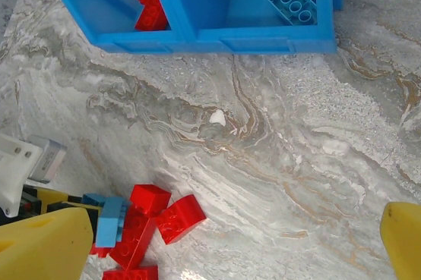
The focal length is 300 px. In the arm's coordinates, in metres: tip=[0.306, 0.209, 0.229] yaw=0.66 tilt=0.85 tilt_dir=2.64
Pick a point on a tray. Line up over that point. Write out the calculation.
Tray: pixel (217, 39)
Spot straight below the gripper: (329, 206)
Gap right in the picture ≈ -0.084 m
Gap up in the picture ≈ 0.166 m
Picture right, in the arm's axes = (cos(yaw), sin(yaw)) = (cos(0.66), sin(0.66)) = (0.790, 0.613)
Picture up, in the arm's axes = (-sin(yaw), cos(yaw)) = (-0.613, 0.790)
Move = gap right * picture right + gap up * picture up = -0.084 * (0.790, 0.613) + 0.166 * (-0.613, 0.790) = (-0.168, 0.080) m
Goal = tip + move = (0.306, 0.209) + (-0.168, 0.080) = (0.138, 0.289) m
Length of the move = sqrt((-0.168)^2 + 0.080^2) = 0.186 m
Already lined up (within 0.02 m)? 0.186 >= 0.02, so no
